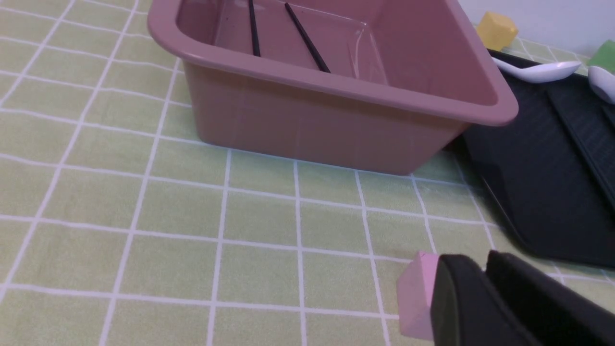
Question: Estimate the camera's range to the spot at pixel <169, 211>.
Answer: Approx. 25.6 centimeters

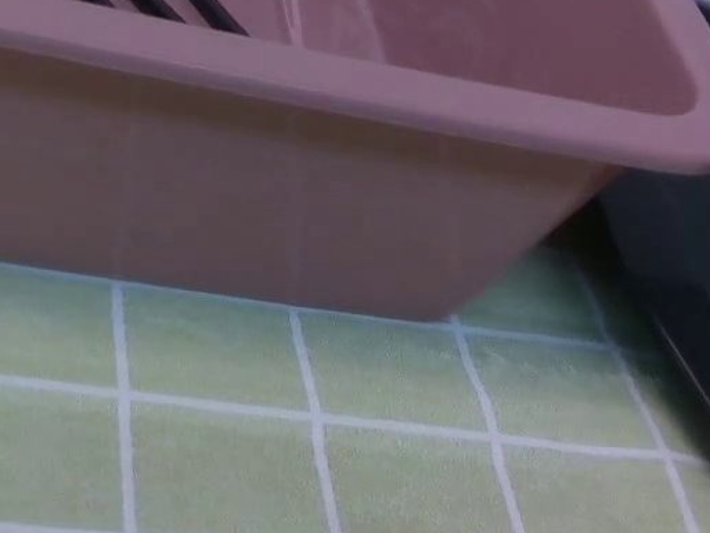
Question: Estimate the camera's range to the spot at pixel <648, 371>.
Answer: Approx. 35.8 centimeters

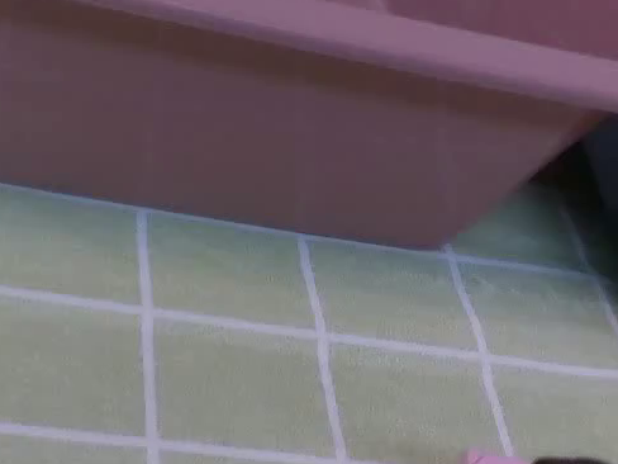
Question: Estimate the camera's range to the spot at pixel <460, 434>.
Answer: Approx. 29.7 centimeters

